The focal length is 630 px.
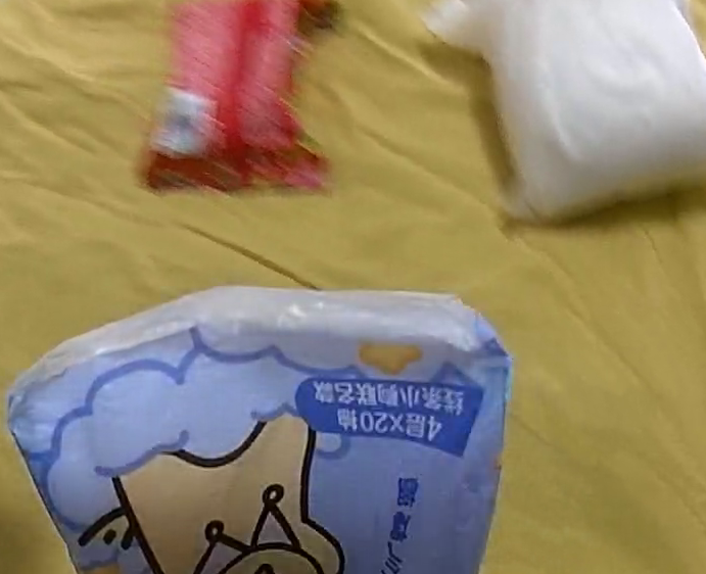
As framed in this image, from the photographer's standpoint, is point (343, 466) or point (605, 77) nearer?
point (343, 466)

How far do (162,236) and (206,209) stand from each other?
22 mm

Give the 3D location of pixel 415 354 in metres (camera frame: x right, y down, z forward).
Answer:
(0.006, 0.007, 0.062)

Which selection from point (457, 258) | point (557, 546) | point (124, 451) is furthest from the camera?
point (457, 258)

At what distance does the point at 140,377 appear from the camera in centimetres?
6.2

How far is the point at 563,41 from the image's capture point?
0.23 meters

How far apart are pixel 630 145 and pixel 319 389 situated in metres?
0.21

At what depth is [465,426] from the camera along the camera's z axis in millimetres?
63

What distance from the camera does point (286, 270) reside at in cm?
25.5

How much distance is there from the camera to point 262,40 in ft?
0.88

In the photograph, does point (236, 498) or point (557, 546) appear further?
point (557, 546)

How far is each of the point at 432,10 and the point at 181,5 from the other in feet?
0.41

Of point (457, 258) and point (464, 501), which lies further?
point (457, 258)

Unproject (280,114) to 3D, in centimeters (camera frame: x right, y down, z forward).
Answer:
(-2.9, -7.5, 26.5)

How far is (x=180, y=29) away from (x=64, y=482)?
0.28 metres

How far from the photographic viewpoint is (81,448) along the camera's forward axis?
0.06m

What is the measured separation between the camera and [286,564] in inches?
2.60

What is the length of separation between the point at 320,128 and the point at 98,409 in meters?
0.23

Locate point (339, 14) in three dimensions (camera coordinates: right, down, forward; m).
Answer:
(-0.003, -0.135, 0.288)

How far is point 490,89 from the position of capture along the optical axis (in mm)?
271

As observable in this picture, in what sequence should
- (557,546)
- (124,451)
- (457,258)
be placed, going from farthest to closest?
(457,258), (557,546), (124,451)

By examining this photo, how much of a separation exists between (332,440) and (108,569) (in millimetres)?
31

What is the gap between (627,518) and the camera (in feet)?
0.70
